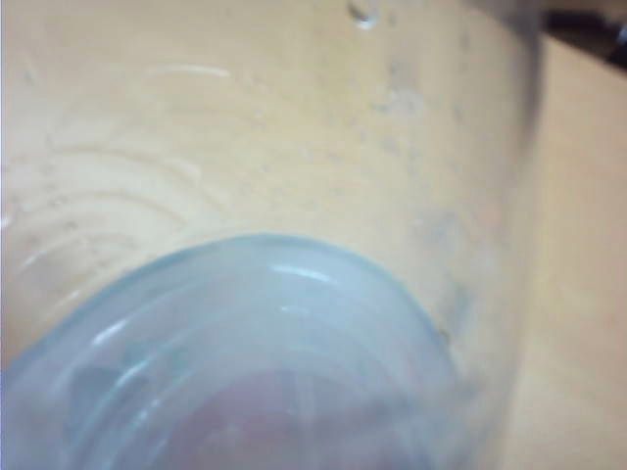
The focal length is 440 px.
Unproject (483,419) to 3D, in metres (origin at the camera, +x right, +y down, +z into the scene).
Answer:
(0.088, 0.099, 0.239)

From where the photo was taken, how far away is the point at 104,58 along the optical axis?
34.3 centimetres

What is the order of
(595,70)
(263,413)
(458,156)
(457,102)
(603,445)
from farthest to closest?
(595,70)
(457,102)
(458,156)
(603,445)
(263,413)

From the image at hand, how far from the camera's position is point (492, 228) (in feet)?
1.099

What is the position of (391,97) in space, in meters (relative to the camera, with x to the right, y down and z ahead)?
(0.068, -0.129, 0.422)

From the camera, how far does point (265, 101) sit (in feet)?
1.216

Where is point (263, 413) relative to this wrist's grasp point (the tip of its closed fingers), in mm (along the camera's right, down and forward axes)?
(-18, 48, 116)

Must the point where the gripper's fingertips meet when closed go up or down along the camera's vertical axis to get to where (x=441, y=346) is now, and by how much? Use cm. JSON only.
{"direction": "down", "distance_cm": 2.9}

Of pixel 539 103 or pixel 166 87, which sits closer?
pixel 166 87

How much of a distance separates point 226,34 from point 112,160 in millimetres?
170

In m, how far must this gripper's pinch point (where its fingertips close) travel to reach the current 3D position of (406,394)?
0.157

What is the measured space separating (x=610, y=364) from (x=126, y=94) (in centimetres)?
37.9

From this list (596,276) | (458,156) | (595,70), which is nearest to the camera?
(596,276)

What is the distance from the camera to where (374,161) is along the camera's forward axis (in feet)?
1.181

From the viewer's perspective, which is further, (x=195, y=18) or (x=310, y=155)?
(x=195, y=18)

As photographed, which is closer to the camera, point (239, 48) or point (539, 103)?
point (239, 48)

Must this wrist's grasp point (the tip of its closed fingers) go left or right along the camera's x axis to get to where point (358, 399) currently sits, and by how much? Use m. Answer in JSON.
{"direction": "right", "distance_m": 0.029}

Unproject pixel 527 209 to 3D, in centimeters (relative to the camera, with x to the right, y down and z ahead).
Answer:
(16.6, -2.0, 35.6)

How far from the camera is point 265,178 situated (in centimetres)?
32.2

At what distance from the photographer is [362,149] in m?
0.366

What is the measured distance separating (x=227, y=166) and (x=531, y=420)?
247 millimetres

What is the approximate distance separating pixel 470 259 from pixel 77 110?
29.4 centimetres

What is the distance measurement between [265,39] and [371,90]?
0.109 meters

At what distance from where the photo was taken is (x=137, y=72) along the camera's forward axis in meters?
0.347

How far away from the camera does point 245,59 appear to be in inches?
15.36

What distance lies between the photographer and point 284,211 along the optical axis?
0.305 metres

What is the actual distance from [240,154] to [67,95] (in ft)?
0.417
